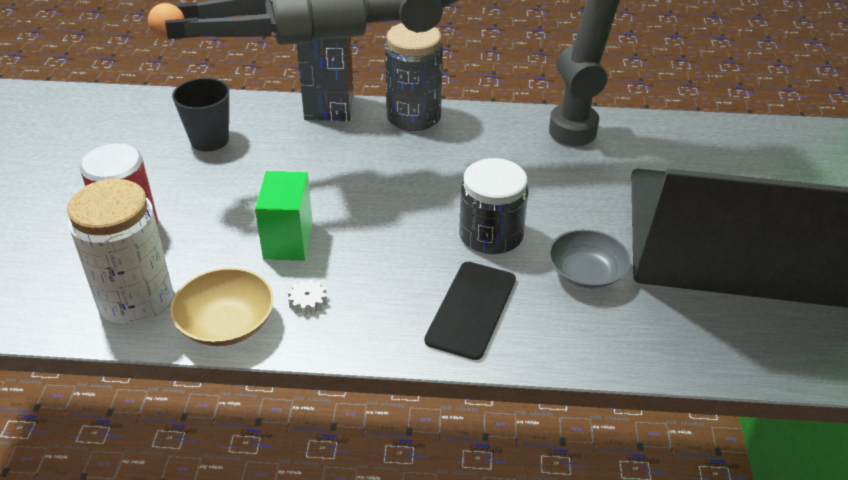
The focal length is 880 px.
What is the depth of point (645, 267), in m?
1.046
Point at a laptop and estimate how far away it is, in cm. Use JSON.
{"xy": [741, 235], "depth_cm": 96.9}
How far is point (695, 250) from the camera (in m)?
1.004
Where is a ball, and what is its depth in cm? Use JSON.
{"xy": [160, 19], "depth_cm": 103.2}
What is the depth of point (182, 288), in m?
1.016
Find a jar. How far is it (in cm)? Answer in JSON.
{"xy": [413, 78], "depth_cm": 124.3}
